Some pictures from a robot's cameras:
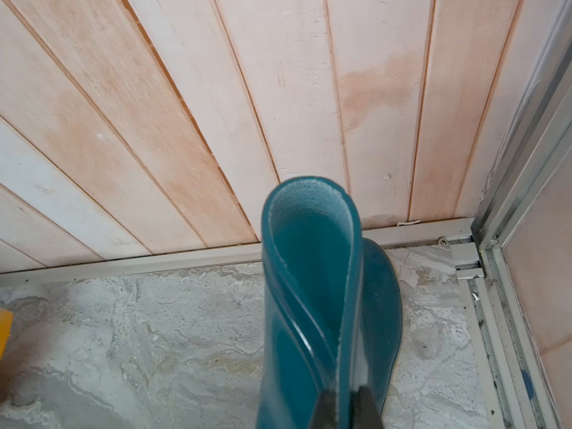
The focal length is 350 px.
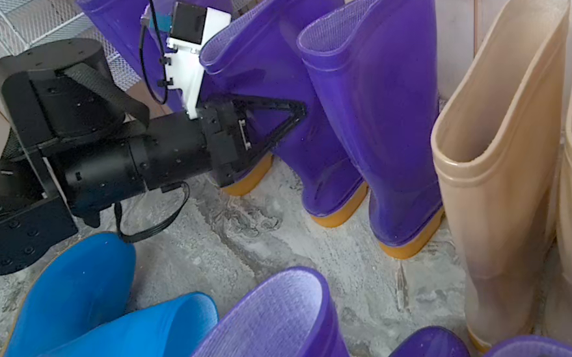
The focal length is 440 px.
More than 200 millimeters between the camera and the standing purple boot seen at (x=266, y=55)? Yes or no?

yes

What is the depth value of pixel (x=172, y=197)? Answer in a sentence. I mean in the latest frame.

The distance between the lens and pixel (x=172, y=197) is 703 millimeters.

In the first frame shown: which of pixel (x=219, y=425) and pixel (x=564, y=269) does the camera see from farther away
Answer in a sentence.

Seen from the camera, of pixel (x=219, y=425) and pixel (x=564, y=269) the further one is pixel (x=219, y=425).

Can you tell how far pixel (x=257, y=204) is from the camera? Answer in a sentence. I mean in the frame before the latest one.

The z-distance from the camera to pixel (x=257, y=204) is 368 millimeters.

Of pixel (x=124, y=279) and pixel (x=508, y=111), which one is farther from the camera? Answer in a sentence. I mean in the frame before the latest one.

Of pixel (x=508, y=111) and pixel (x=124, y=279), the camera is farther from pixel (x=124, y=279).

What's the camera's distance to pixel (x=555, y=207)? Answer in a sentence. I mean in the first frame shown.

The depth of pixel (x=555, y=207) is 264 millimeters.

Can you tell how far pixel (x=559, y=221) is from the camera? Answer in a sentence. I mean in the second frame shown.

Measured from the camera, pixel (x=559, y=221) is 240 millimeters away.

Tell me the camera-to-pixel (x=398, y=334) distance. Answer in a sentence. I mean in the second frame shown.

Seen from the camera, pixel (x=398, y=334) lies at a depth of 442 millimeters.

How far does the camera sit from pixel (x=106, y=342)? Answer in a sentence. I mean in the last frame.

Pixel (x=106, y=342) appears at a camera distance of 401 millimeters.

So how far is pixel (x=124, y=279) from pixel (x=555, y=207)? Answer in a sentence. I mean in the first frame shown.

The straight-line distance between pixel (x=124, y=279) and pixel (x=555, y=207) is 459 millimeters.

